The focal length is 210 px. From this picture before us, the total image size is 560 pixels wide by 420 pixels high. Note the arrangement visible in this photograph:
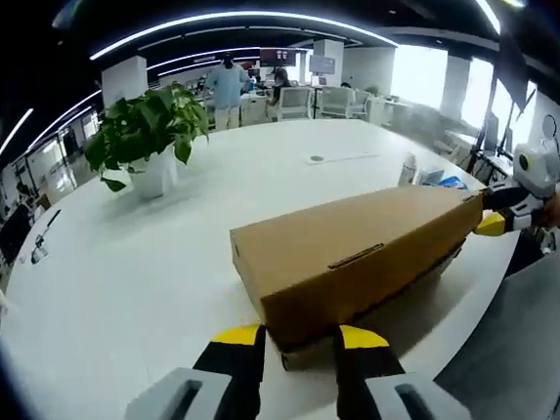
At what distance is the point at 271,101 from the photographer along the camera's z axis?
8.943ft

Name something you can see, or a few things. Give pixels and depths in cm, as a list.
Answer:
- cardboard shoe box (354,261): 9.7 cm
- white table (125,270): 30.1 cm
- potted plant (145,138): 36.3 cm

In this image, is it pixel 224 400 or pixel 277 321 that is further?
pixel 277 321

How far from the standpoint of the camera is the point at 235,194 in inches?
18.78

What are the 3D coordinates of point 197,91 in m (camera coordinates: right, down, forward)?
(-2.233, -3.183, 4.514)

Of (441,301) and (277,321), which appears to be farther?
(441,301)

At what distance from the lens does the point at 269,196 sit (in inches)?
18.14

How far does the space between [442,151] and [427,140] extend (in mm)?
280

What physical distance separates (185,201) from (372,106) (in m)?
4.101

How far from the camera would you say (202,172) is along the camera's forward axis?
598mm

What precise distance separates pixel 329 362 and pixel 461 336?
205 mm

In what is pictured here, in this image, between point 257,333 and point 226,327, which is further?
point 226,327

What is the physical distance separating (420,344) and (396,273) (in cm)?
18.0

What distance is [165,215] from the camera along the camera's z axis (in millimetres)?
430

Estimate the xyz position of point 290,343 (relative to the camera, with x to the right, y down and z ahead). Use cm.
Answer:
(0.4, 7.1, 9.4)

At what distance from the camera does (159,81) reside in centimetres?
466.0

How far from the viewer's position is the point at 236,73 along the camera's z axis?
2.219 meters

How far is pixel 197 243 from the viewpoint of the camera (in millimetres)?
351
